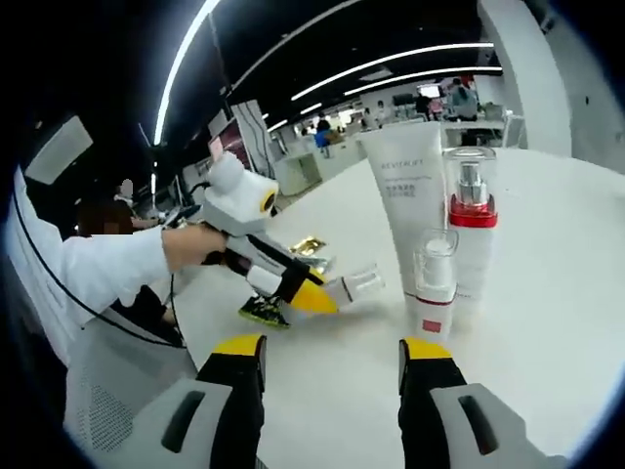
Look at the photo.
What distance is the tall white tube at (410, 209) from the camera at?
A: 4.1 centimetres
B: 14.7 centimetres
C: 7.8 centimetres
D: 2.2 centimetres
B
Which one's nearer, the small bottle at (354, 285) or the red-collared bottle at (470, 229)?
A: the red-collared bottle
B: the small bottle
A
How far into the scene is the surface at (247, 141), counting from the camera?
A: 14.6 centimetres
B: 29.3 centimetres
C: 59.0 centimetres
C
